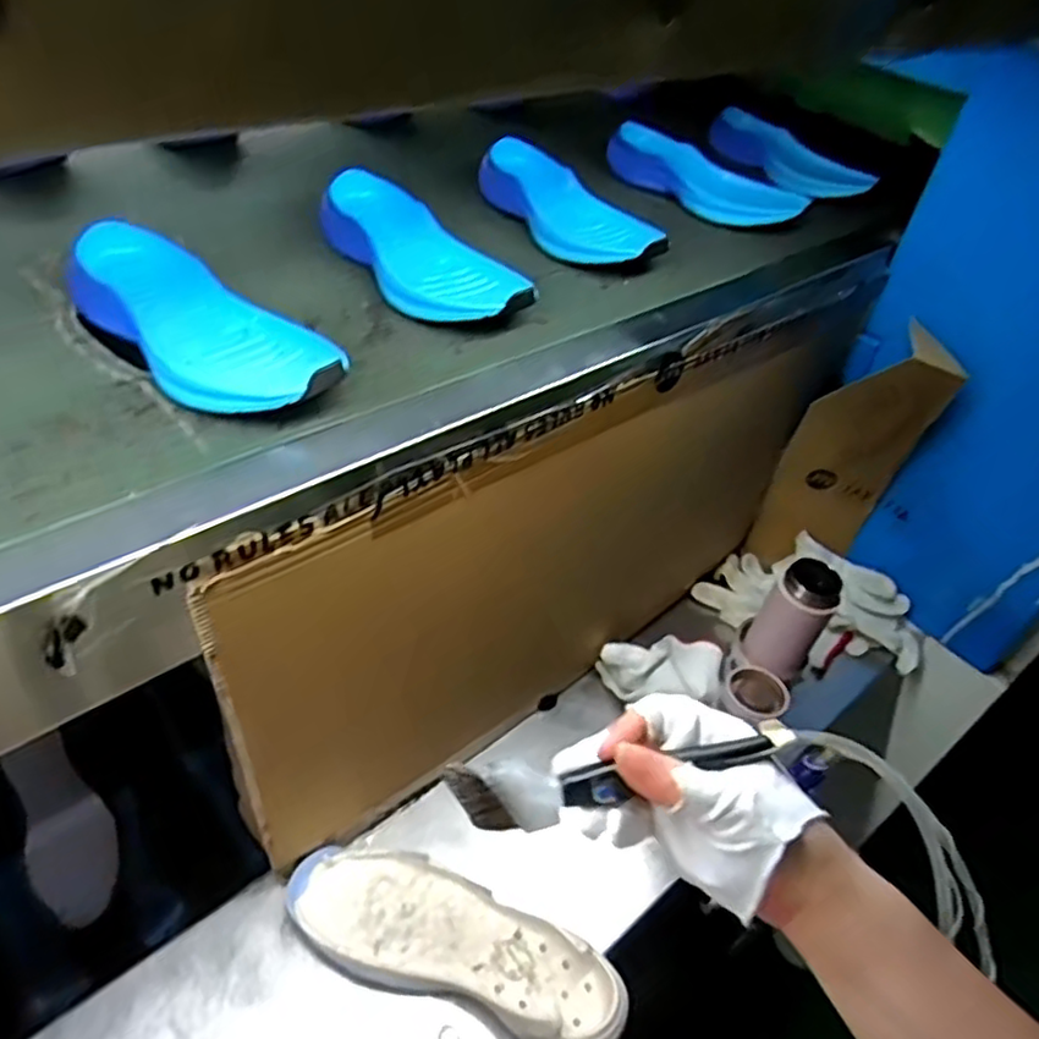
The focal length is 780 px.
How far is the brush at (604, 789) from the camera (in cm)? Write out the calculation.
Edge pixels: (440, 775), (793, 740)
True size across the line of sight ≈ 16.5 cm
Apparent size = √((793 - 440)² + (775 - 740)²) = 355 px
Depth = focal length · true size / apparent size = 780 · 16.5 / 355 = 36.3 cm
